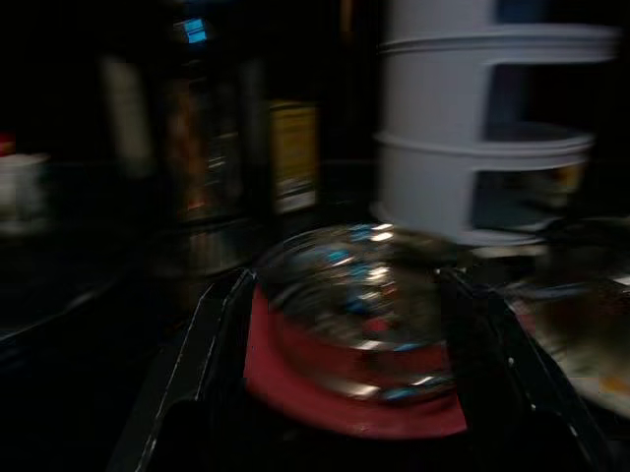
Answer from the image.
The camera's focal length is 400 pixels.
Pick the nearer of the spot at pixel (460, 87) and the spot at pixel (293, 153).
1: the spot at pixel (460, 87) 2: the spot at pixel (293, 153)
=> 1: the spot at pixel (460, 87)
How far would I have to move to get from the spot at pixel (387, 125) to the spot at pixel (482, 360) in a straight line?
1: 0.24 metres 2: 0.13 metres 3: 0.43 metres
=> 3: 0.43 metres
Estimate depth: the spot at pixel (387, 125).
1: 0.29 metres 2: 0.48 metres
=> 2: 0.48 metres
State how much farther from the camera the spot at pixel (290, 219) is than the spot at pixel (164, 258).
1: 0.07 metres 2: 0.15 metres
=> 2: 0.15 metres
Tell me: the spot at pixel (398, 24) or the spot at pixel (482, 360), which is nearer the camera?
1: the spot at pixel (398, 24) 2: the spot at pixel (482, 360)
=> 2: the spot at pixel (482, 360)
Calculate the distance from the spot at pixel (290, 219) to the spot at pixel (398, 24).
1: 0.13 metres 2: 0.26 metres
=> 2: 0.26 metres
